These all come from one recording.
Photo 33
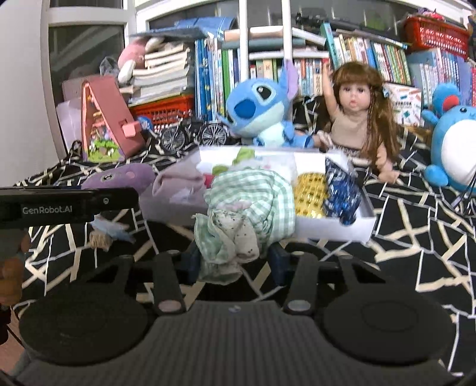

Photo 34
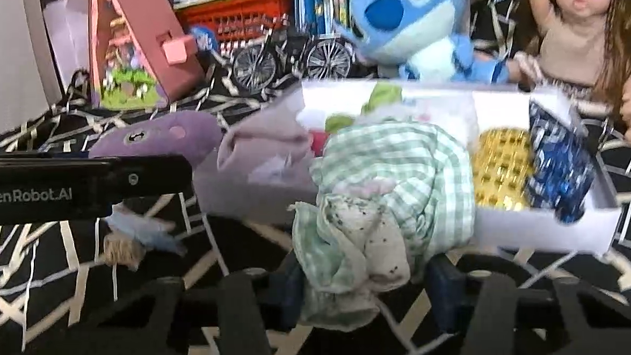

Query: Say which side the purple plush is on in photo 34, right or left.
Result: left
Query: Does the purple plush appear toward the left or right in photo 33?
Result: left
